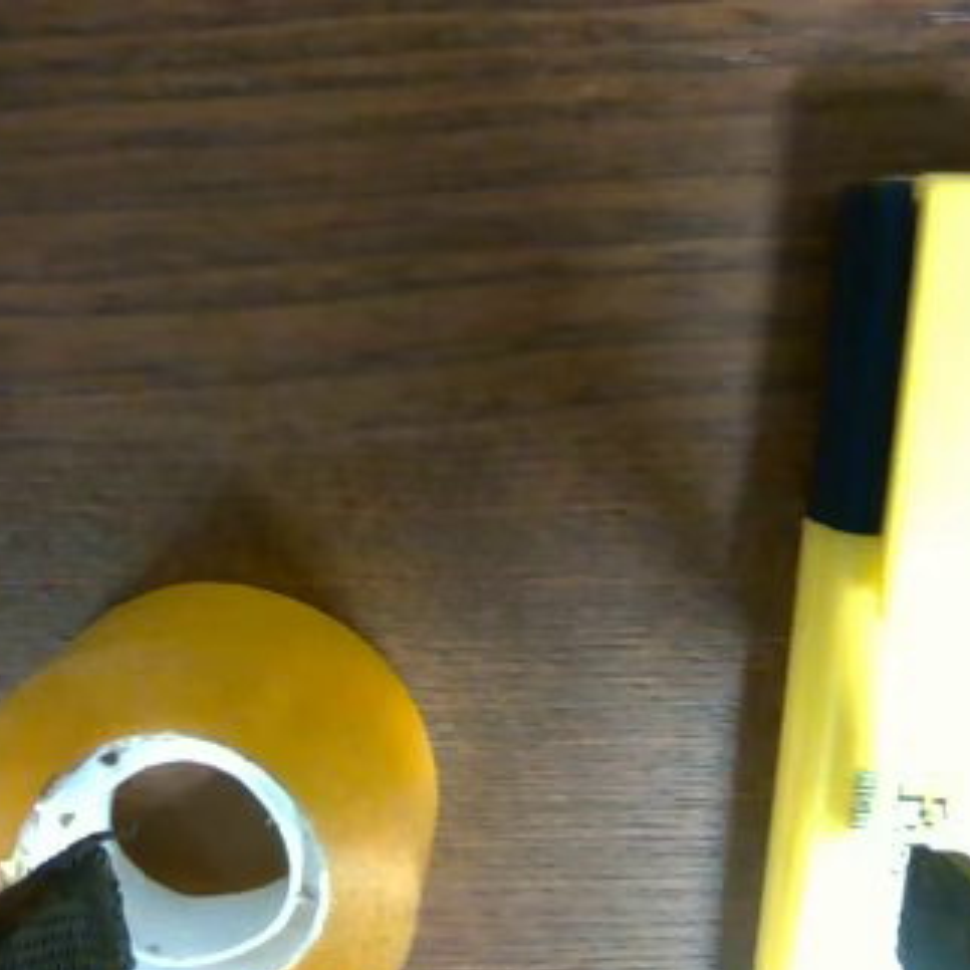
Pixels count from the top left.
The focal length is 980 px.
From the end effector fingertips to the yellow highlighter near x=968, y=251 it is 2.9 inches.
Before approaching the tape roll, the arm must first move 1.2 inches left and 0.6 inches up.
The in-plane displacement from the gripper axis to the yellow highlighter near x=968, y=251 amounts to 1.6 inches right and 2.3 inches up.
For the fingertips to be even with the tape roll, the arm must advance 0.6 inches.
